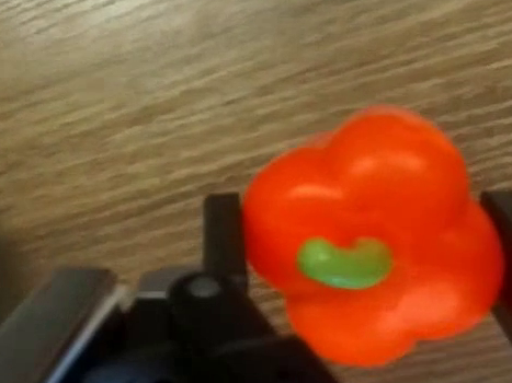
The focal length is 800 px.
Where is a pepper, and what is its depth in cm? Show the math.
Position in the image: (397, 183)
Edges: (269, 285), (472, 195)
Size in pixels = √((472 - 269)² + (285 - 195)²) = 222 px
Real size ≈ 4.5 cm
Distance = focal length · real size / size in pixels = 800 · 4.5 / 222 = 16.2 cm
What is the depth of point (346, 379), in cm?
26.7
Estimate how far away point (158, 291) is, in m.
0.133
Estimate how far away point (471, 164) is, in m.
0.250
